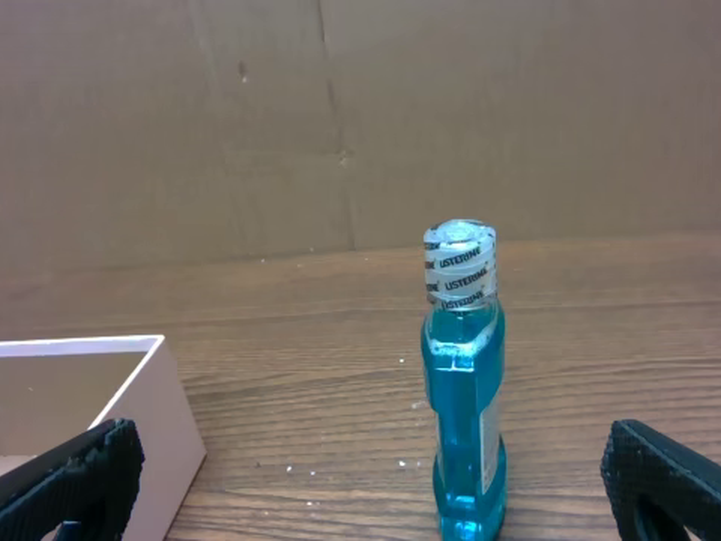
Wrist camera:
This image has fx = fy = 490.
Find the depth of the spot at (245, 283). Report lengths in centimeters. 59.4 cm, roughly.
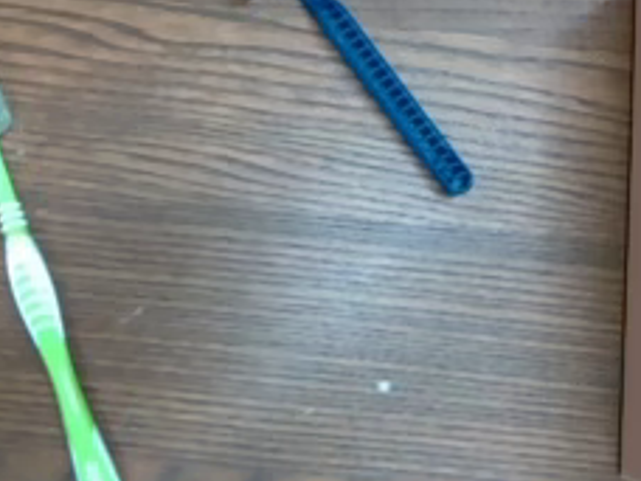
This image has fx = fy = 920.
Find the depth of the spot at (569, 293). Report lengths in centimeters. 33.8 cm, roughly.
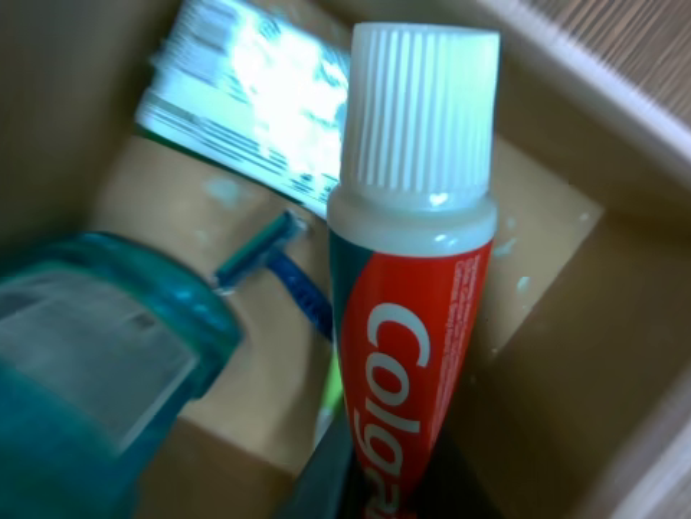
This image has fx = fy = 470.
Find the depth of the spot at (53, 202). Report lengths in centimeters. 17.0 cm, roughly.
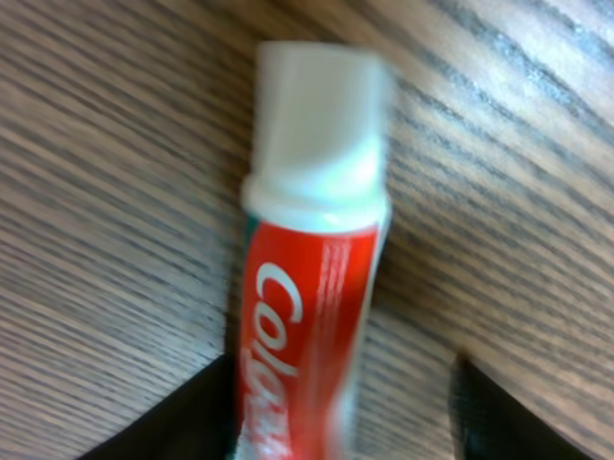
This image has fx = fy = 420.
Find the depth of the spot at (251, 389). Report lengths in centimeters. 8.1 cm, roughly.
